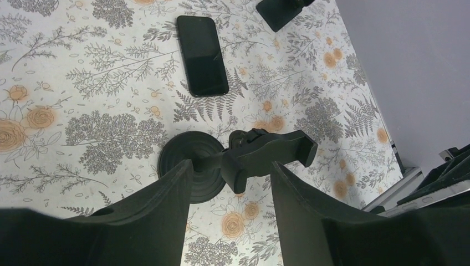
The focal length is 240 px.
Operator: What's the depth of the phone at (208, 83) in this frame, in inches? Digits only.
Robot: 16.1
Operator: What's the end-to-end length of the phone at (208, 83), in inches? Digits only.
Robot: 5.7
